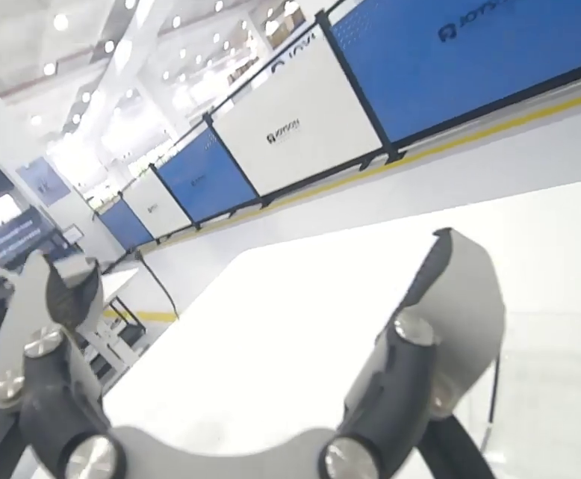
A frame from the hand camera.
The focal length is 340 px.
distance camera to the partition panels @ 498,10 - 5 feet
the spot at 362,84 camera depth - 7 feet
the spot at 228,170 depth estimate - 10 feet
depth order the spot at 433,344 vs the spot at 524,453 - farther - the spot at 524,453
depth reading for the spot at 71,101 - 15 feet
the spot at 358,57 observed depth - 7 feet
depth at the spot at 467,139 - 7 feet
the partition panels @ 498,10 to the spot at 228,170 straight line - 7 feet
